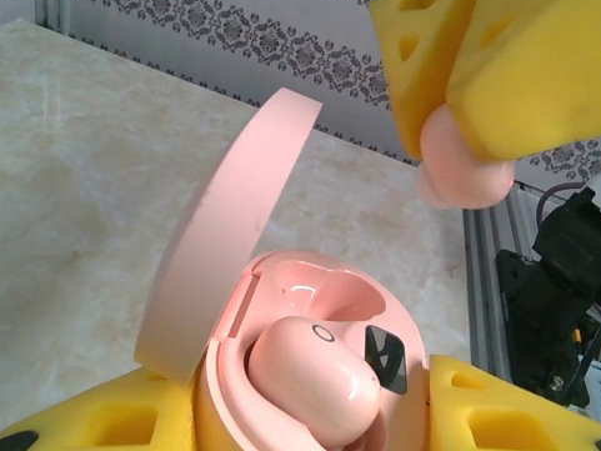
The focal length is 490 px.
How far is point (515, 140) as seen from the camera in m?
0.081

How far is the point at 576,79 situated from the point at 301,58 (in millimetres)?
705

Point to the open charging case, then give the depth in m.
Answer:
(226,239), 0.070 m

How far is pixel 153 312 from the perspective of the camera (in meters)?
0.071

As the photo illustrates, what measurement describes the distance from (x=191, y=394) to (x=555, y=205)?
2.530 ft

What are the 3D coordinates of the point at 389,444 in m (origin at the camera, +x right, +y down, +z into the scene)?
(0.013, 0.032, 0.073)

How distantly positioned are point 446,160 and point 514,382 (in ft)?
1.381

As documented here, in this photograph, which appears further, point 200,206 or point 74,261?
point 74,261

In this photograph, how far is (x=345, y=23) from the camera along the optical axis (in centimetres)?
69.4

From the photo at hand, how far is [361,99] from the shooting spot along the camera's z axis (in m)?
0.751

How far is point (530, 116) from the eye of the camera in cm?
7.9

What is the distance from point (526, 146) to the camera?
0.082 metres

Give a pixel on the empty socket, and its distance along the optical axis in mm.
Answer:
(339, 299), 105 mm

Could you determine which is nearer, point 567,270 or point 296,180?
point 567,270

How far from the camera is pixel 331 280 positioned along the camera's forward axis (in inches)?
4.11

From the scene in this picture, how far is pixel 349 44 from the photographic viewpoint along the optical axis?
27.92 inches

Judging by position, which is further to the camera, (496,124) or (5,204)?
(5,204)

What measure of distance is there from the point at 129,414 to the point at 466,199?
0.217 feet

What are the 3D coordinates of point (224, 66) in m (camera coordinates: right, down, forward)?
(-0.121, -0.253, 0.777)
